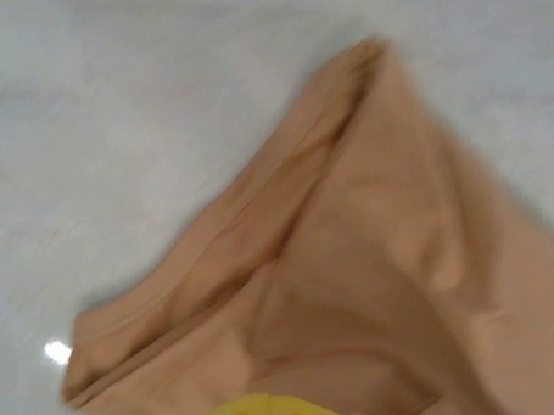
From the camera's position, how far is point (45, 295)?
0.723 feet

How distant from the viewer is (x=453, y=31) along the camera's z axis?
242 mm

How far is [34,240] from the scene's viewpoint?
221mm

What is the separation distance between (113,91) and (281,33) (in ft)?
0.278

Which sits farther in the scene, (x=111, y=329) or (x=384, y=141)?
(x=384, y=141)

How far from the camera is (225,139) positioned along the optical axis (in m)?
0.230

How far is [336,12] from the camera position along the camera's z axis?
0.237 m

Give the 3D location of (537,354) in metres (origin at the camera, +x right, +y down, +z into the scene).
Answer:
(0.131, 0.074, 0.238)

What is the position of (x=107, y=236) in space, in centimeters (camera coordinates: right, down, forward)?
(-8.0, 1.4, 22.4)

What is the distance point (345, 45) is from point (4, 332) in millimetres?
213

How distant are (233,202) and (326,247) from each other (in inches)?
1.97

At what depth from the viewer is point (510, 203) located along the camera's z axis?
240 millimetres

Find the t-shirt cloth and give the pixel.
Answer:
(371, 251)

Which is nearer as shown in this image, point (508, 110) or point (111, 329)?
point (111, 329)

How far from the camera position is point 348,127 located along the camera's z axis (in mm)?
234

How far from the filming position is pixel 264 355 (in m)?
0.225

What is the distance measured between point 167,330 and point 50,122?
11.2 cm
